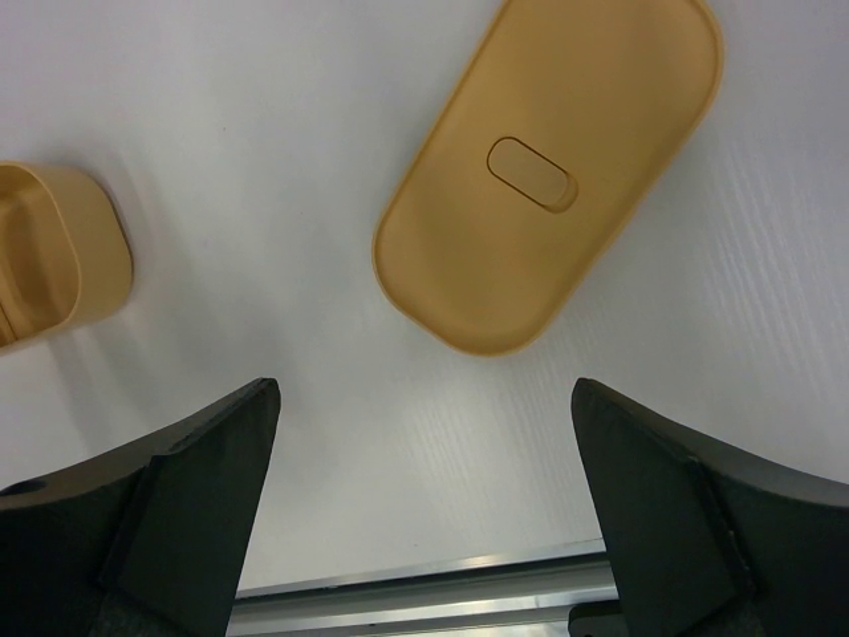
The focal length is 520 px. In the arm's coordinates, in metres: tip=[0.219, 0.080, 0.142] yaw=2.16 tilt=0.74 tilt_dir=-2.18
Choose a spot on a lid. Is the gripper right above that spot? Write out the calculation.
Lid: pixel (551, 165)
Going straight down, the gripper lands at: (505, 317)
Error right in the picture ~ 0.021 m
Error up in the picture ~ 0.074 m
Picture right, in the arm's axes = (cos(yaw), sin(yaw)) = (cos(2.16), sin(2.16)) = (-0.556, 0.831)
Picture up, in the arm's axes = (-sin(yaw), cos(yaw)) = (-0.831, -0.556)
Move = error right * picture right + error up * picture up = 0.021 * (-0.556, 0.831) + 0.074 * (-0.831, -0.556) = (-0.073, -0.024) m
Target = tip + move = (0.219, 0.080) + (-0.073, -0.024) = (0.146, 0.056) m
Distance to move = sqrt((-0.073)**2 + (-0.024)**2) = 0.077 m
Lined up (within 0.02 m)? 0.077 >= 0.02, so no
